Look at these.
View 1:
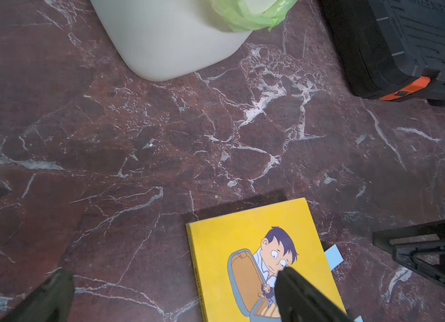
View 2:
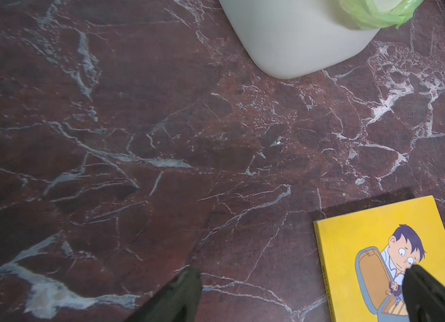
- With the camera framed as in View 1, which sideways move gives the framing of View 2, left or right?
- left
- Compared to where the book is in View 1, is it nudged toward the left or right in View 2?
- right
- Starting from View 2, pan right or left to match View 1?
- right
